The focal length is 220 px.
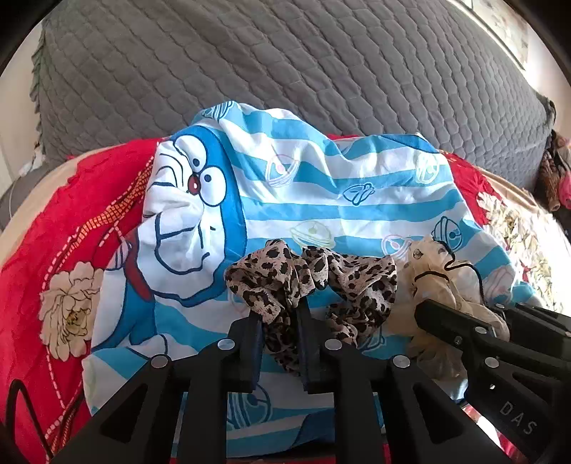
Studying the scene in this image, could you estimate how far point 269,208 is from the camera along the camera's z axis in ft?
0.68

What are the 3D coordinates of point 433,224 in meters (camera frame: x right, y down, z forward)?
(0.159, -0.022, 0.193)

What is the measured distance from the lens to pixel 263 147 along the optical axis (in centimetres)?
17.3

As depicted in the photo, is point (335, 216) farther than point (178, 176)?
Yes

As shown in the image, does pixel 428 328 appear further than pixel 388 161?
No

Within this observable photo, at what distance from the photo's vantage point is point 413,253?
0.449 ft

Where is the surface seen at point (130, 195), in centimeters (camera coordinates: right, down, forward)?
(-17.0, -5.5, 20.0)

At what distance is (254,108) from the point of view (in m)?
0.17

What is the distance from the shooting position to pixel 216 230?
18.3cm

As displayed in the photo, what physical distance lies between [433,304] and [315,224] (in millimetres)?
123

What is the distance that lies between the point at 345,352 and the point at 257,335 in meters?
0.04

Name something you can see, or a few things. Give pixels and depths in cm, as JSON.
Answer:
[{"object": "grey quilted headboard cover", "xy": [286, 61], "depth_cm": 30.6}, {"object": "blue-and-white striped cartoon cloth", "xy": [321, 193], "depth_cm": 20.5}, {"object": "cream scrunchie", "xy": [439, 275], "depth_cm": 11.3}, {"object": "leopard-print scrunchie", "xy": [314, 275], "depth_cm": 11.1}]

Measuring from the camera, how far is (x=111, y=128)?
1.039 feet

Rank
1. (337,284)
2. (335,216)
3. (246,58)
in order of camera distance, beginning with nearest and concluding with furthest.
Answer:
1. (337,284)
2. (335,216)
3. (246,58)

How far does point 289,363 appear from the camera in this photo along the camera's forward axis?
110mm

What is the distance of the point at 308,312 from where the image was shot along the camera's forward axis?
0.317 feet

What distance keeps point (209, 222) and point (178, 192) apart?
4.9 centimetres

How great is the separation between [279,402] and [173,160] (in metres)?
0.18
